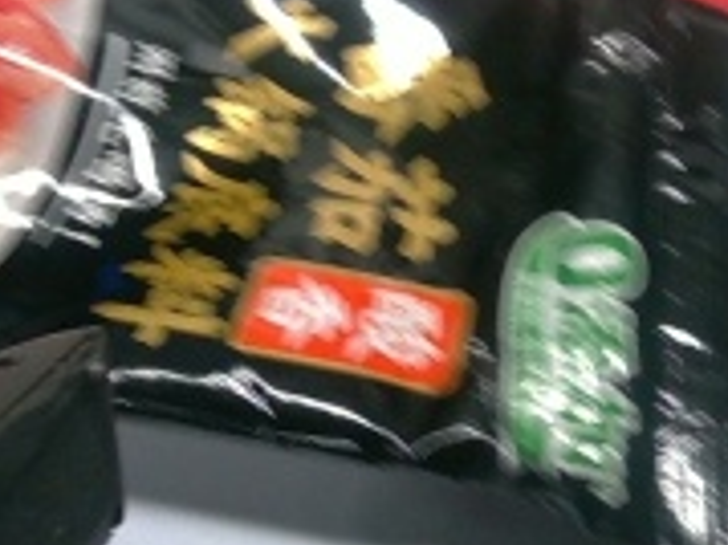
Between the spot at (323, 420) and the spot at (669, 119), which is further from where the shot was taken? The spot at (669, 119)
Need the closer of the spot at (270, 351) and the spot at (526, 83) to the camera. The spot at (270, 351)
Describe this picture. A blurry close-up shows a glossy packet with gold East Asian characters, a red label with white characters and a green and white logo, lying sideways above a grey surface.
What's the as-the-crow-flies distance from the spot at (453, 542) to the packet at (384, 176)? ~60mm
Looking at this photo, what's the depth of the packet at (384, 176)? ~145mm
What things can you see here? A shiny black packet with gold writing, a dark object at the lower left, and a grey surface.
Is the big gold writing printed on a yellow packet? No, the packet is black.
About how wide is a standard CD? About 12 centimetres.
